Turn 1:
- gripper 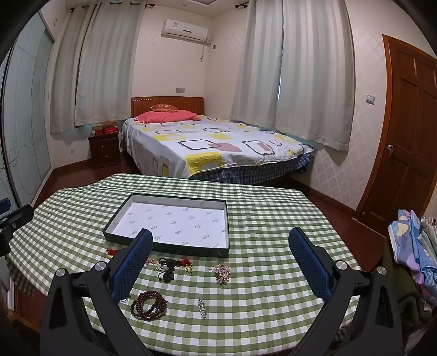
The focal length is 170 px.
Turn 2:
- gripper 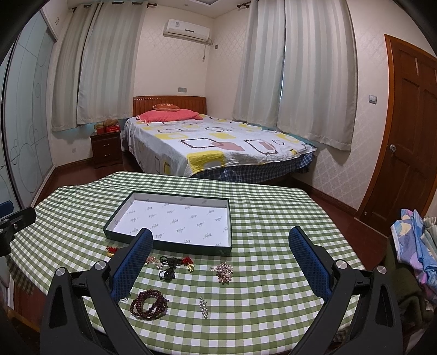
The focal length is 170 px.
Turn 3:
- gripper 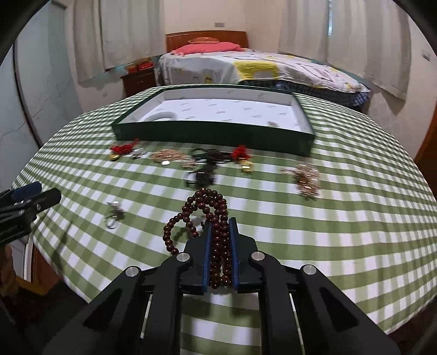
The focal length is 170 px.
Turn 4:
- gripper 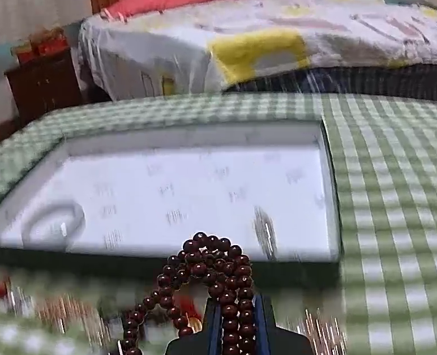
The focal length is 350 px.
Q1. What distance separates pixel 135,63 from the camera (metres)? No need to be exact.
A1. Roughly 1.1 meters.

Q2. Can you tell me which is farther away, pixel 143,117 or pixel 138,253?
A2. Pixel 143,117 sits farther back.

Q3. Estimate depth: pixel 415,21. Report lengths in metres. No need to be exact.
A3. Pixel 415,21 sits about 1.1 meters away.

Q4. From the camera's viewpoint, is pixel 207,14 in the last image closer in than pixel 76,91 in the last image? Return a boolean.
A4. True

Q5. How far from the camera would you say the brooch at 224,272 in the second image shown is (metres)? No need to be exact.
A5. The brooch at 224,272 in the second image shown sits about 0.3 meters away.

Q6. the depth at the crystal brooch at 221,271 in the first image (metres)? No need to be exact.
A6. Looks like 0.3 meters.

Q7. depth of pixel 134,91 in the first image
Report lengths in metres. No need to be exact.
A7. 2.1 meters.

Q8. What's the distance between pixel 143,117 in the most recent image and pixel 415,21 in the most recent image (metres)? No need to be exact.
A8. 1.1 meters or so.

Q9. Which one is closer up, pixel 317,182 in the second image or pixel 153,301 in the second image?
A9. Pixel 153,301 in the second image is nearer.

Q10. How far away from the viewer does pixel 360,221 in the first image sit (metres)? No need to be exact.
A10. 1.3 meters.

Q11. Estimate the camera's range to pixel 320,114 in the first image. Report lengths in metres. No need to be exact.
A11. 1.4 meters.

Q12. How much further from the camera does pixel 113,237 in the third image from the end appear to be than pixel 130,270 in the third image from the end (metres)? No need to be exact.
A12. Pixel 113,237 in the third image from the end sits 0.3 meters further back.

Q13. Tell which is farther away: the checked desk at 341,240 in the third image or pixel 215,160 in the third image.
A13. It's pixel 215,160 in the third image.

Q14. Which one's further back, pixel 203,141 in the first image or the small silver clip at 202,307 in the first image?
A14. It would be pixel 203,141 in the first image.

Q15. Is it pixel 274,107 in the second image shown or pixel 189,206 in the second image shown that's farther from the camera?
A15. My answer is pixel 274,107 in the second image shown.

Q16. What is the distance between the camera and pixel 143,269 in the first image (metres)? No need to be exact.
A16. It's 0.3 meters away.

